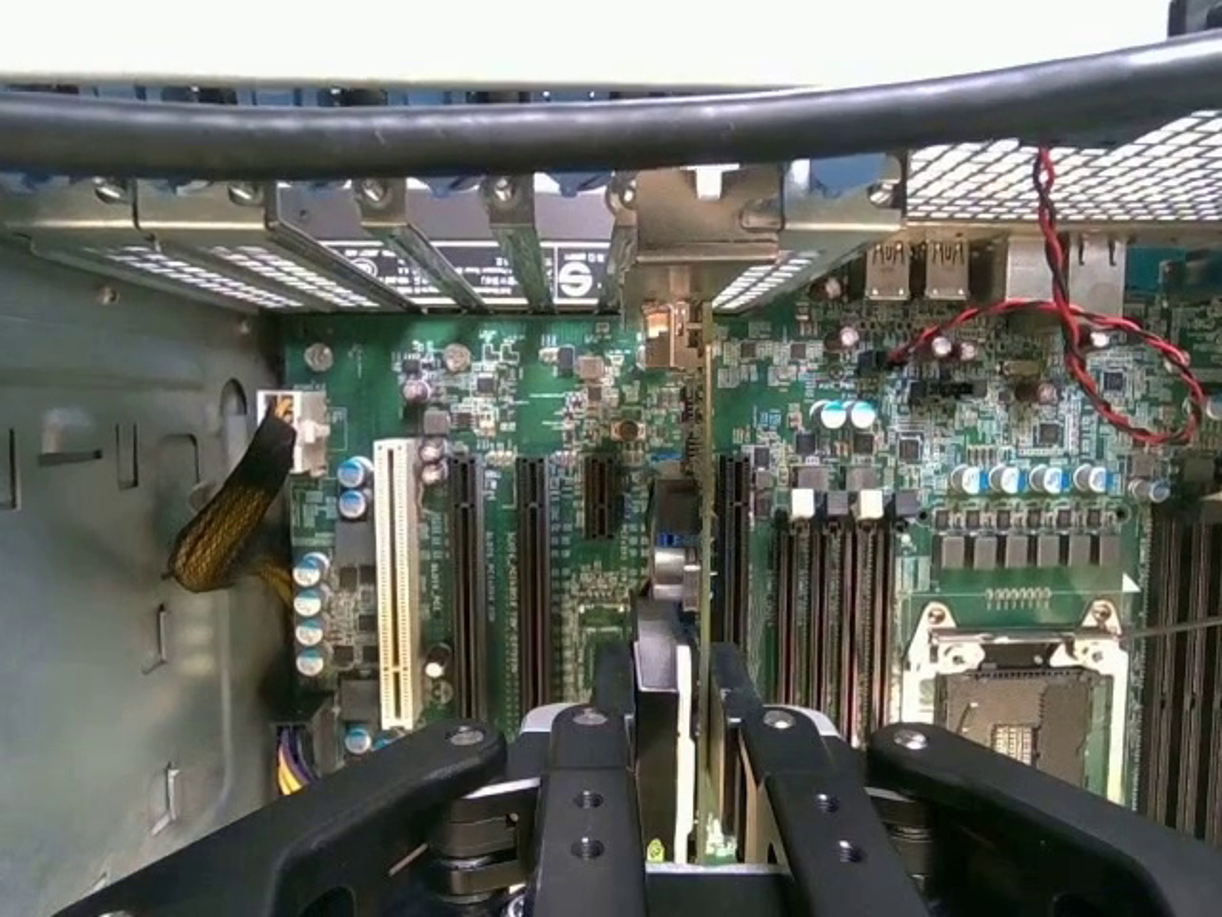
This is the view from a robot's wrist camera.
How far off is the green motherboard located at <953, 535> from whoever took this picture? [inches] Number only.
9.2
